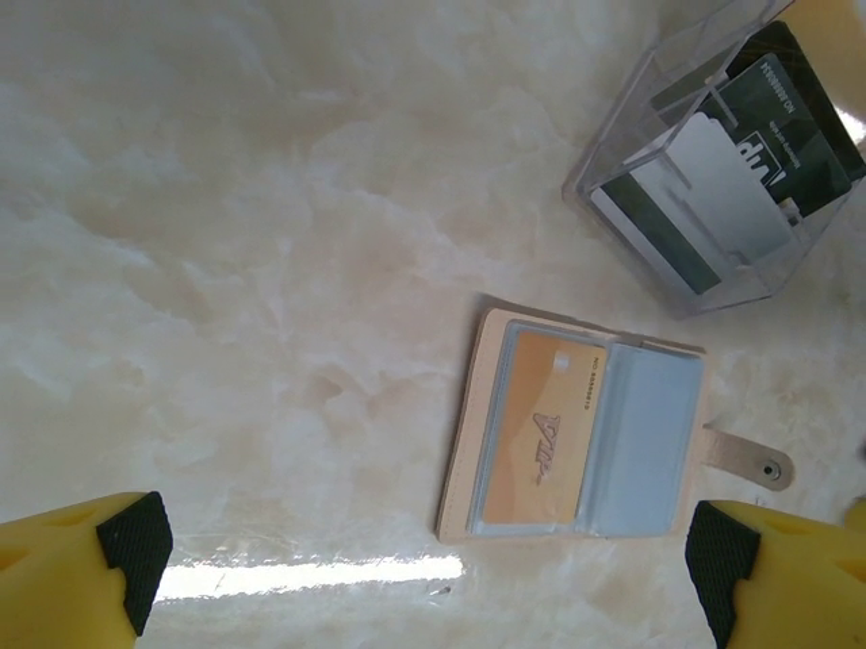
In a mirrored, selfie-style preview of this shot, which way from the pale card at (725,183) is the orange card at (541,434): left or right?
right

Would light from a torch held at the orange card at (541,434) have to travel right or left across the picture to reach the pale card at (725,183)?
right

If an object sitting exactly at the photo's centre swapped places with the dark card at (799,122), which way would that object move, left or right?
right

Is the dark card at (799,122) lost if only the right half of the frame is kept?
no

